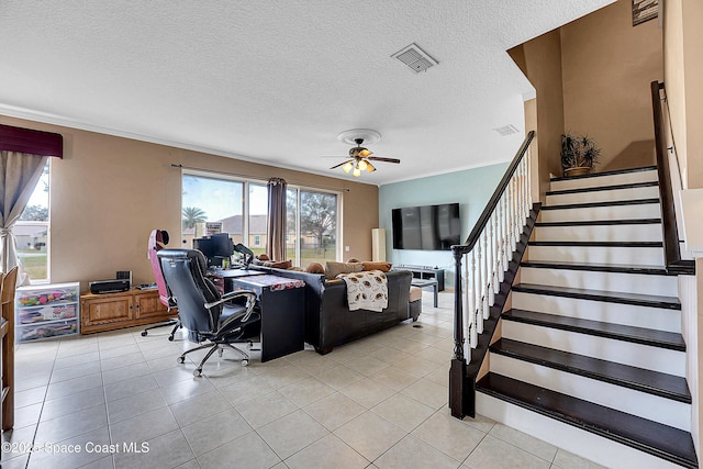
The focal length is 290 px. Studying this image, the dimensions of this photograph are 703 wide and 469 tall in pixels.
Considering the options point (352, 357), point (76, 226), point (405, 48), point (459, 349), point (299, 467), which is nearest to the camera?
point (299, 467)

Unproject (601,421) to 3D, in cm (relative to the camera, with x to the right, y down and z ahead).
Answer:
(137, 103, 160)

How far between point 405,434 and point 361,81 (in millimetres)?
3033

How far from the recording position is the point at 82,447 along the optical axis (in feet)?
5.74

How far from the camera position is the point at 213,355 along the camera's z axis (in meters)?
3.13

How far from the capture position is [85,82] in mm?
2947

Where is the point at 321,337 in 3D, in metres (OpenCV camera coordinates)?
(-0.32, 1.09, 3.09)

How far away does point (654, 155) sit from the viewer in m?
3.86

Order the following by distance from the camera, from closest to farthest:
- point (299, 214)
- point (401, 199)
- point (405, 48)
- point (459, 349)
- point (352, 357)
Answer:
1. point (459, 349)
2. point (405, 48)
3. point (352, 357)
4. point (299, 214)
5. point (401, 199)

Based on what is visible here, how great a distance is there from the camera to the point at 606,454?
152 centimetres

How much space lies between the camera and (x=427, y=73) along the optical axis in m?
2.81

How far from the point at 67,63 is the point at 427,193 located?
6.47 m

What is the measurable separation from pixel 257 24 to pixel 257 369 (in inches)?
114

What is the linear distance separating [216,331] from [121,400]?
2.60 ft

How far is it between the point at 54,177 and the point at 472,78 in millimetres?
5253

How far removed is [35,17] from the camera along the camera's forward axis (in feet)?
6.75

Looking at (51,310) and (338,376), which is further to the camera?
(51,310)

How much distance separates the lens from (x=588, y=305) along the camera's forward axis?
7.03ft

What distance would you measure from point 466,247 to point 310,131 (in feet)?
10.3

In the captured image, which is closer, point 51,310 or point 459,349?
point 459,349

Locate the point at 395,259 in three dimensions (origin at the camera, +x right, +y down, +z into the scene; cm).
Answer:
(121, 69, 797)

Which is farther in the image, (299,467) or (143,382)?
(143,382)

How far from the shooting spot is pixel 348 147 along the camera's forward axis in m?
5.09
